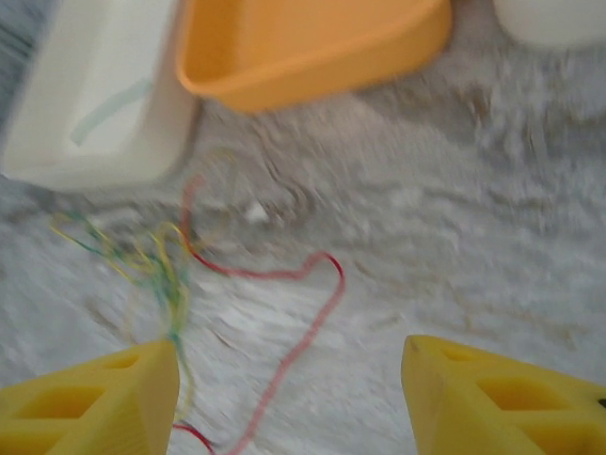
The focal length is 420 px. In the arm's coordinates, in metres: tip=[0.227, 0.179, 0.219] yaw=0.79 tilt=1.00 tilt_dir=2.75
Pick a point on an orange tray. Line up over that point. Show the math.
Orange tray: at (291, 22)
Spot straight below the gripper: (462, 382)
Gap right in the picture ≈ -0.099 m
Gap up in the picture ≈ 0.344 m
Picture right, in the arm's axes = (cos(yaw), sin(yaw)) = (cos(0.79), sin(0.79)) = (0.704, 0.710)
Picture up, in the arm's axes = (-sin(yaw), cos(yaw)) = (-0.710, 0.704)
Move = gap right × picture right + gap up × picture up = -0.099 × (0.704, 0.710) + 0.344 × (-0.710, 0.704) = (-0.314, 0.172) m
New position = tip + move = (0.227, 0.179) + (-0.314, 0.172) = (-0.087, 0.351) m
Length of the move = √((-0.314)² + 0.172²) = 0.358 m
Lined up to begin with (within 0.02 m)? 0.358 ≥ 0.02, so no
